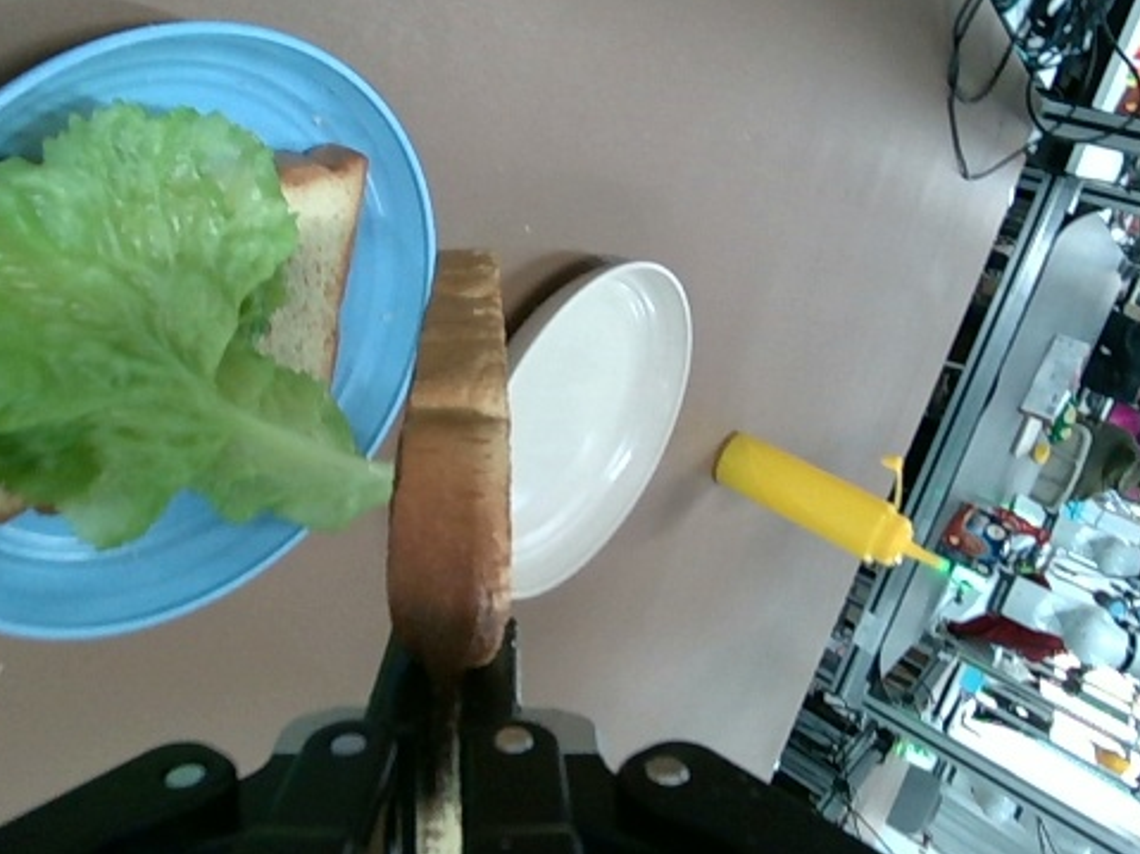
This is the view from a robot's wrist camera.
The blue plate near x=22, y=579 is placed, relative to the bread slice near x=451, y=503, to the left in this shot.
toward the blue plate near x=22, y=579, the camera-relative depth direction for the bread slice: farther
